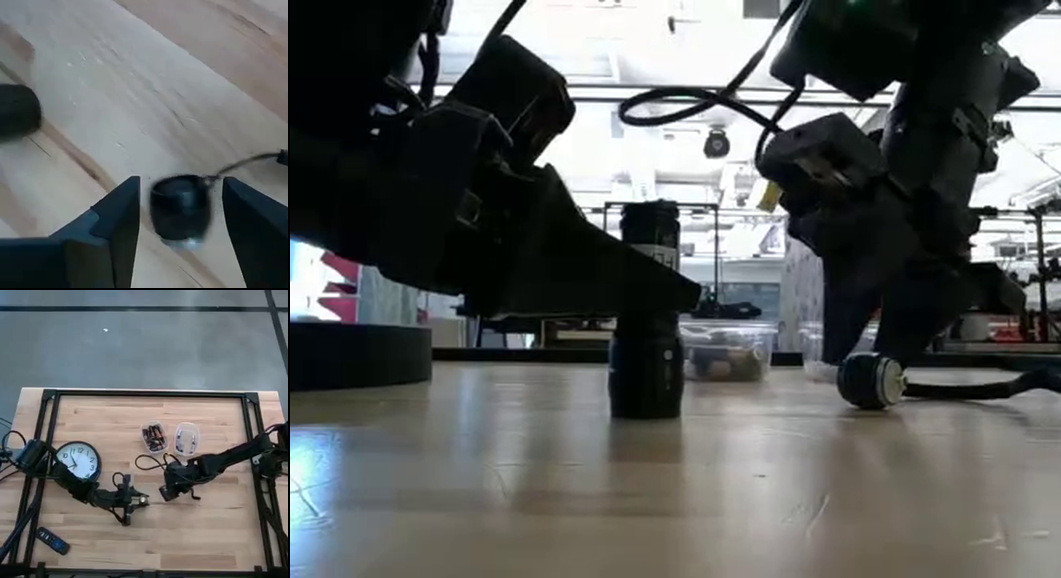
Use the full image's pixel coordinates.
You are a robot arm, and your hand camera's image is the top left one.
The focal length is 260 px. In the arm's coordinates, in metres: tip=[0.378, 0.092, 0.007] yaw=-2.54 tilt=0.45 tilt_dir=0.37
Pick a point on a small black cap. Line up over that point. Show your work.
Small black cap: at (178, 209)
Spot straight below the gripper: (201, 171)
Gap right in the image: about -0.005 m
Gap up in the image: about -0.015 m
Image right, in the arm's axes = (cos(yaw), sin(yaw)) = (cos(-2.54), sin(-2.54)) = (-0.824, -0.566)
Image up, in the arm's axes = (-sin(yaw), cos(yaw)) = (0.566, -0.824)
Move = gap right * image right + gap up * image up = -0.005 * (-0.824, -0.566) + (-0.015) * (0.566, -0.824) = (-0.004, 0.015) m
Goal = tip + move = (0.378, 0.092) + (-0.004, 0.015) = (0.374, 0.107) m
Length of the move = sqrt((-0.004)^2 + 0.015^2) = 0.016 m
Lined up before the move (within 0.02 m)? 0.016 < 0.02, so yes
